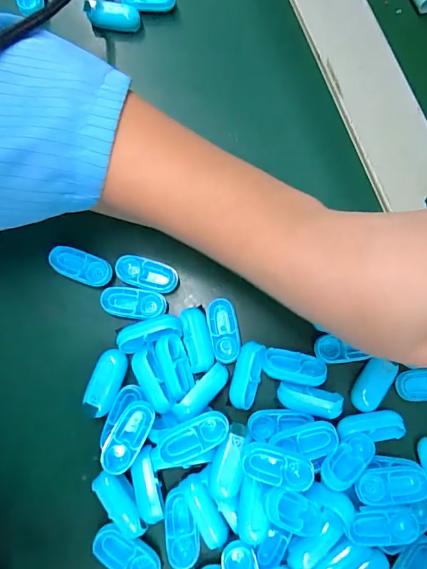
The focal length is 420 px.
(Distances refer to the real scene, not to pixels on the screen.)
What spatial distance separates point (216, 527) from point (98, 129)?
0.189m

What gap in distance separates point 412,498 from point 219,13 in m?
0.316

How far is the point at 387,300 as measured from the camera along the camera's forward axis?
15.0 cm

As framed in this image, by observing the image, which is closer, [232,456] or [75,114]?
[75,114]

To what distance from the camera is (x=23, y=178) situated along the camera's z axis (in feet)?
0.573

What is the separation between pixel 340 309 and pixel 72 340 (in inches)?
6.04

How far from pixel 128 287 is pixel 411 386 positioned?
16.0 centimetres

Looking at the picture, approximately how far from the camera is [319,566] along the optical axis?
0.657 ft

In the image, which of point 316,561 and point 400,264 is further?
point 316,561

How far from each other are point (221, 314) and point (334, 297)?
8.2 centimetres

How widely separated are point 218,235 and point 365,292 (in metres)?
0.063

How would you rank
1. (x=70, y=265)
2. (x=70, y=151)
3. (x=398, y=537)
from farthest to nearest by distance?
1. (x=70, y=265)
2. (x=398, y=537)
3. (x=70, y=151)

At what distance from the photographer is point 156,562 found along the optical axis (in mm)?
210

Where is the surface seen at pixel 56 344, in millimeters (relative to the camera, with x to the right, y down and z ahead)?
(-86, 32, 242)

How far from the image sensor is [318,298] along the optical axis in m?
0.163

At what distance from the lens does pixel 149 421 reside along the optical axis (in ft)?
0.695

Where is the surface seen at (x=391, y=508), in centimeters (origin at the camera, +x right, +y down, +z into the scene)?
(8.4, 10.4, 19.6)

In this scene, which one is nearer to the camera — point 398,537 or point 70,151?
point 70,151

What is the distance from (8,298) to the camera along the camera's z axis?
0.240 m

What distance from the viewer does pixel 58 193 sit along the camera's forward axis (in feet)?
0.599

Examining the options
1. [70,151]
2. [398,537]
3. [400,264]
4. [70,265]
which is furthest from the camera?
[70,265]

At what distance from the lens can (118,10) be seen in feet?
0.856

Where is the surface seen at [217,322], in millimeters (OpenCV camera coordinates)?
(3, 20, 230)
